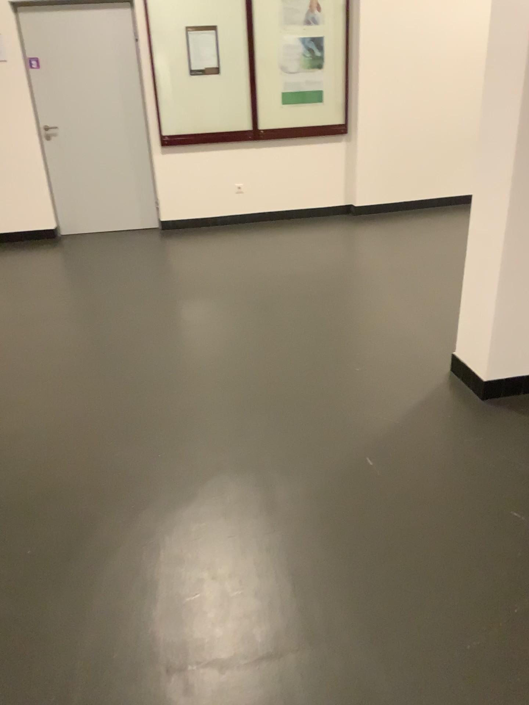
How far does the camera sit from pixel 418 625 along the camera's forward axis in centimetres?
159

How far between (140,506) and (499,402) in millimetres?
1609

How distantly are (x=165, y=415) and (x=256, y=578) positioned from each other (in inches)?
41.0

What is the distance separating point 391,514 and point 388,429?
0.53 m

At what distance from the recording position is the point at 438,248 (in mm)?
4859

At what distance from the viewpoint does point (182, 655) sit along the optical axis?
1534mm

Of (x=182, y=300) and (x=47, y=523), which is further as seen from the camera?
(x=182, y=300)

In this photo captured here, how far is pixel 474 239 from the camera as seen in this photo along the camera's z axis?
8.18ft

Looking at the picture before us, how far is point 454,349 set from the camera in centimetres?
277

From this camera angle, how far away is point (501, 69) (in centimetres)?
220

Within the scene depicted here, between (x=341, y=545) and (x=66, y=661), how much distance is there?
864 mm

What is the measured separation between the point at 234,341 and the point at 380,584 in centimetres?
184

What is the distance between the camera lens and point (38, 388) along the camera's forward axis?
2.93 m

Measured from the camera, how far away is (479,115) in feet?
7.62

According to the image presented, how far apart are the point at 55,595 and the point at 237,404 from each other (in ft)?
3.86

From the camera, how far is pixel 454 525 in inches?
75.6

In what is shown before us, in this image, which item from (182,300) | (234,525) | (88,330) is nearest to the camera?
(234,525)

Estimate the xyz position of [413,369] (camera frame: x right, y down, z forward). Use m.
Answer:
(0.76, 0.12, 2.92)

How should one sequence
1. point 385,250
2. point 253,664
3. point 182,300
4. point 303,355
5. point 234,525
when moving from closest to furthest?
point 253,664 < point 234,525 < point 303,355 < point 182,300 < point 385,250

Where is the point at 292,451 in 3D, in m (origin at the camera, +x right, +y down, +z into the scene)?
(0.12, 0.43, 2.35)

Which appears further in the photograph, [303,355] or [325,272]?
[325,272]

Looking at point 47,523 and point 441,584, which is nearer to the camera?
point 441,584

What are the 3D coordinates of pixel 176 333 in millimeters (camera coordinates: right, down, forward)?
(-524, -70, 3490)
